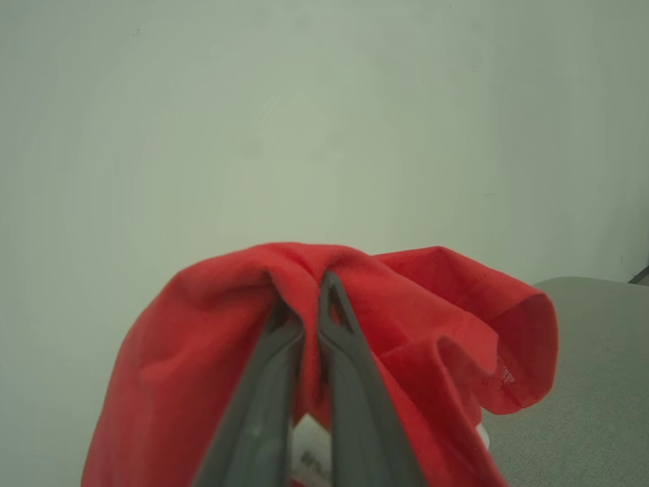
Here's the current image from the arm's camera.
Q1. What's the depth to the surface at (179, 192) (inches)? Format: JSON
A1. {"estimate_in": 15.2}

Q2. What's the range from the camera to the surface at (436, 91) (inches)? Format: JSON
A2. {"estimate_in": 21.3}

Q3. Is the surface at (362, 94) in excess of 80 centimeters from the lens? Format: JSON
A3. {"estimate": false}

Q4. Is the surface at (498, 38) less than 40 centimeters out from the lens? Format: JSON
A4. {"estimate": false}

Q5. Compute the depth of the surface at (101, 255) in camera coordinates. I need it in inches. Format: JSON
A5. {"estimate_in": 13.9}

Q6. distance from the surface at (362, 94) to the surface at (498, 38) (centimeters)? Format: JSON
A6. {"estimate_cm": 29.5}

